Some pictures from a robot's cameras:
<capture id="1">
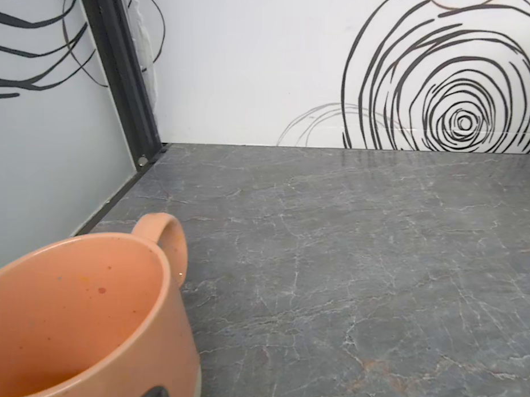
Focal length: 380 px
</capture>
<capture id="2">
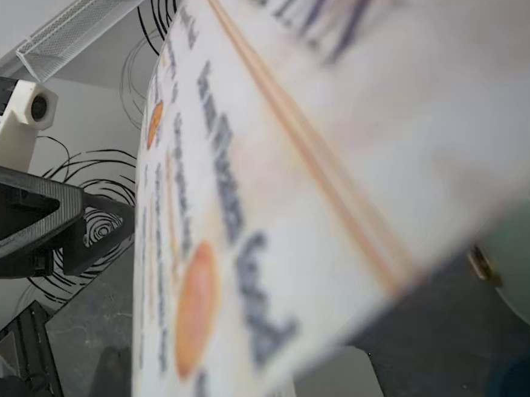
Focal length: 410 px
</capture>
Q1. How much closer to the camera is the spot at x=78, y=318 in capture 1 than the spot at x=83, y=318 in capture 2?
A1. 43.8cm.

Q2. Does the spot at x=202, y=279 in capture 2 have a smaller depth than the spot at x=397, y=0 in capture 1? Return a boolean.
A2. True

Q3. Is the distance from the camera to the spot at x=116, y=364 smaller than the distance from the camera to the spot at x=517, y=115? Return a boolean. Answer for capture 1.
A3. True

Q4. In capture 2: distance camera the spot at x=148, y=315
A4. 8.6cm.

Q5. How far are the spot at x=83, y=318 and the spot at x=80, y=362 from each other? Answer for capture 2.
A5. 7.9cm.

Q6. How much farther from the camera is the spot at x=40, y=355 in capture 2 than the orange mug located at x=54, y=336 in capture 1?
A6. 41.1cm.

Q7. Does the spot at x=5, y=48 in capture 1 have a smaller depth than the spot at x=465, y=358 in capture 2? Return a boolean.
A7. True

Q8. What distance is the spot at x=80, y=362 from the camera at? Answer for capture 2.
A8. 61.3cm.

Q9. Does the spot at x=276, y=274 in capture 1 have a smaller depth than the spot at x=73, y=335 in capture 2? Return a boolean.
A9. True

